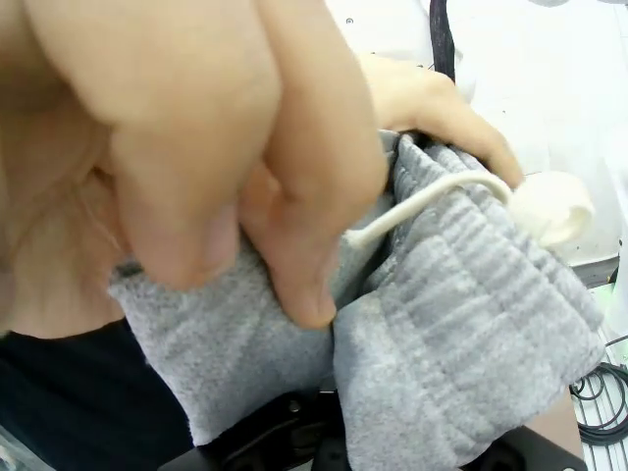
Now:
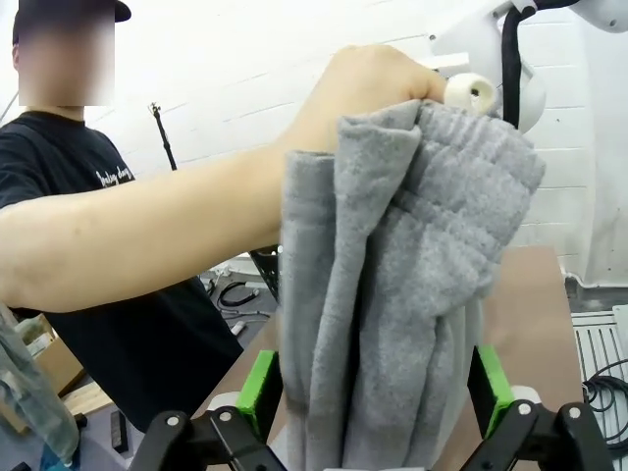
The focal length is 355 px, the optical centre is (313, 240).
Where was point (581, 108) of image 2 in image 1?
[525, 95]
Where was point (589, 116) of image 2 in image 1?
[534, 102]
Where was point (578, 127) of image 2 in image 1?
[524, 114]
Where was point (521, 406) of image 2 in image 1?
on the gripper
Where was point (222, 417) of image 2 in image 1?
on the gripper
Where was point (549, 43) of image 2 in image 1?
[485, 36]
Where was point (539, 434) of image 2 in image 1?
on the gripper
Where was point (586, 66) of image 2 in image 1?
[524, 53]
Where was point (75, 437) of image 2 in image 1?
out of view
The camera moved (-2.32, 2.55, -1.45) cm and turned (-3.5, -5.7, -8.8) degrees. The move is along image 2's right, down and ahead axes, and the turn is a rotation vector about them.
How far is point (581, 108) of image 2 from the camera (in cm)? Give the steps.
Match in image 1: (525, 95)
Lens distortion: too large to triangulate
Depth ~ 121.4 cm
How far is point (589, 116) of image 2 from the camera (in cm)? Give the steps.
Match in image 1: (534, 102)
Lens distortion: too large to triangulate
Depth ~ 121.0 cm
